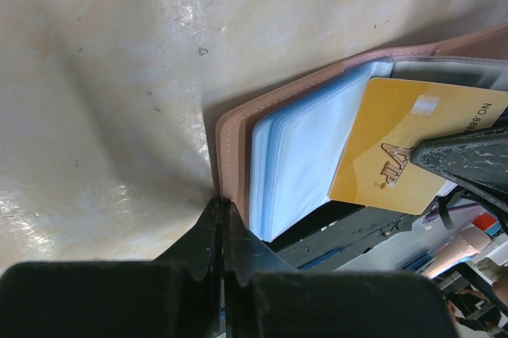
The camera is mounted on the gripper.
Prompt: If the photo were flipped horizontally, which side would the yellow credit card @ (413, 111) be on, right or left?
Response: left

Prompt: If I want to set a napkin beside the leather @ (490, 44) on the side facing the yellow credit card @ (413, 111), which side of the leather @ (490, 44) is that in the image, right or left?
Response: left

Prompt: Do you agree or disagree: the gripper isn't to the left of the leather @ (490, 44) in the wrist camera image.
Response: disagree

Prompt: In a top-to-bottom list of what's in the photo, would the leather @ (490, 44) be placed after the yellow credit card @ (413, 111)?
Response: no

